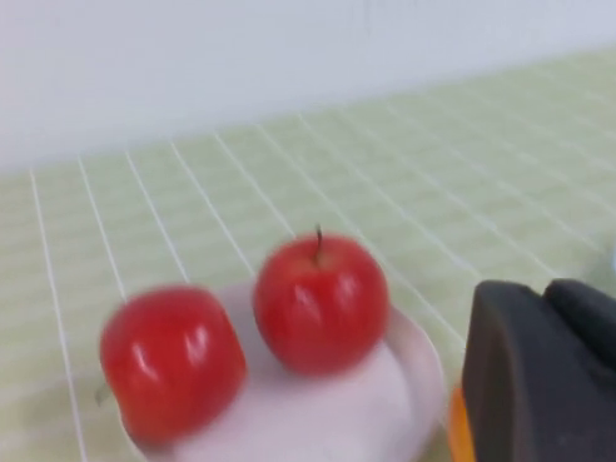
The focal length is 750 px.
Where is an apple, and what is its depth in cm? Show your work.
Position in the image: (322, 298)
Edges: (290, 241), (353, 366)
Span in the image = √((353 − 290)² + (366 − 241)²) = 140 px
Actual span ≈ 7.8 cm
Depth = focal length × actual span ÷ span in the image = 750 × 7.8 ÷ 140 = 41.8 cm
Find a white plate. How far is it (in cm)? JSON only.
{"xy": [372, 417], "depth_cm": 42.1}
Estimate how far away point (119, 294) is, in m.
0.55
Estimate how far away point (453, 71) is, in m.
0.86
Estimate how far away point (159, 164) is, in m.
0.73
